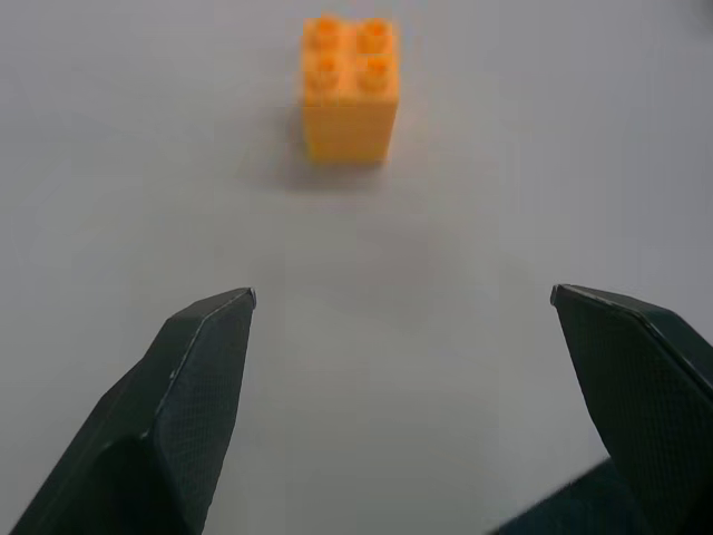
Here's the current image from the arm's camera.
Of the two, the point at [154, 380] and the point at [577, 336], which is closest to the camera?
The point at [154, 380]
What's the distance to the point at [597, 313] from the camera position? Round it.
About 8 cm
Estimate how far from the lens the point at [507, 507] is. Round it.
About 11 cm
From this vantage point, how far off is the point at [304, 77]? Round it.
About 14 cm
